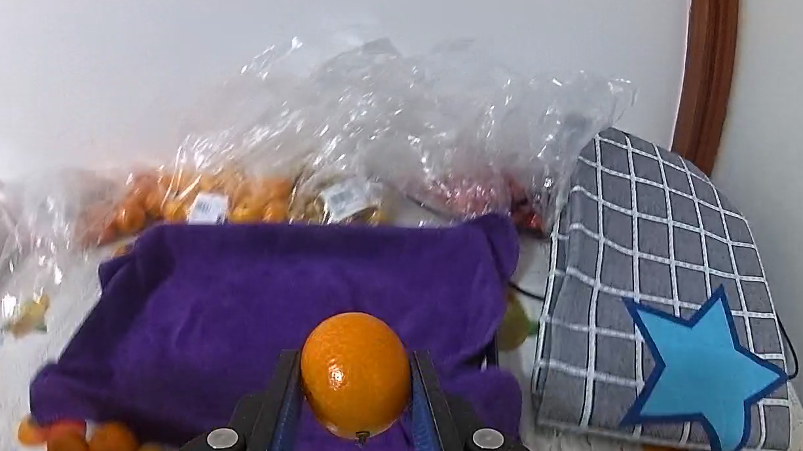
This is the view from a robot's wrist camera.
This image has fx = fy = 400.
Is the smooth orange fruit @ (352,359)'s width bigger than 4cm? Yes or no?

No.

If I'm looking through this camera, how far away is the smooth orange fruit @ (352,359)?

Around 10.4cm.

